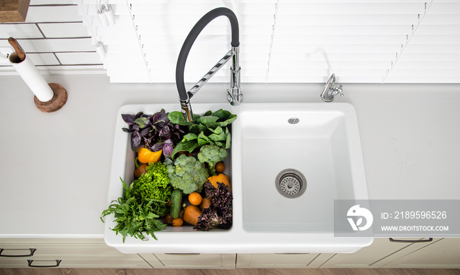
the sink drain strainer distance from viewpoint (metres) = 1.47
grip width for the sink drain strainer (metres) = 0.11
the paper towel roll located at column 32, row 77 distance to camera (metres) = 1.32
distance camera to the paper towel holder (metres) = 1.45
